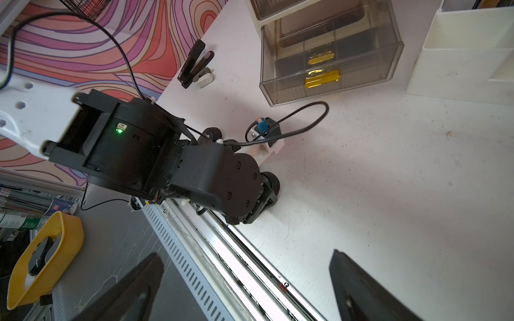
which direction should the robot hand go, and how much, to face the gold handle near (327,77) straight on
Reply in plain English. Jog 11.7 cm right and 7.1 cm up.
What's the along-axis gap between the gripper tips and the gold handle near (327,77)? Reply in plain English. About 23.6 cm, forward only.
